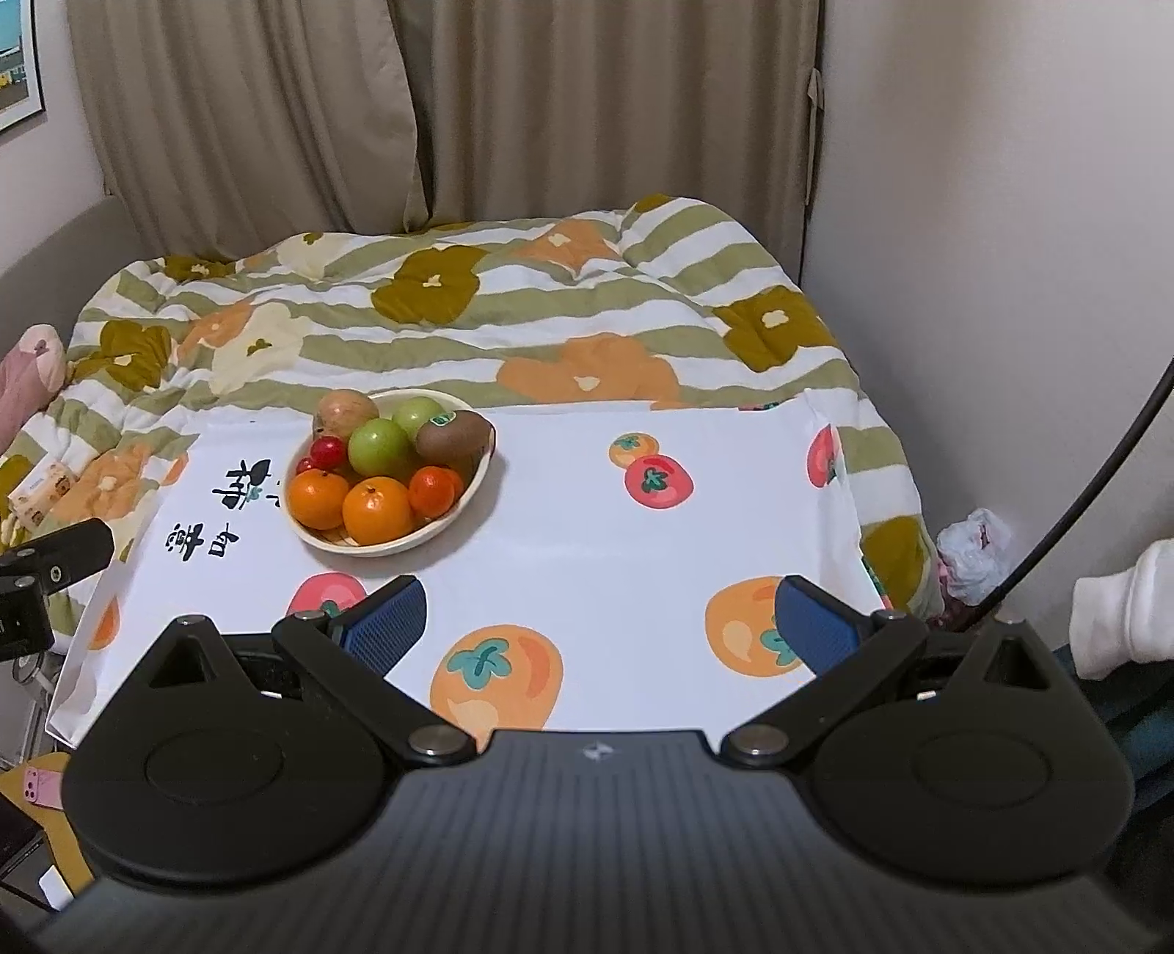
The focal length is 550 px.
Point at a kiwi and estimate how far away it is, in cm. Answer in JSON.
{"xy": [458, 435], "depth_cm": 44.2}
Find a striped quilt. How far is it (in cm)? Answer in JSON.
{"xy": [658, 303], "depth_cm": 96.7}
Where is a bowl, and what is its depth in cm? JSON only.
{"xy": [336, 541], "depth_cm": 42.9}
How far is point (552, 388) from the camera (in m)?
0.861
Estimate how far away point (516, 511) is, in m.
0.465
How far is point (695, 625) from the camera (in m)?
0.383
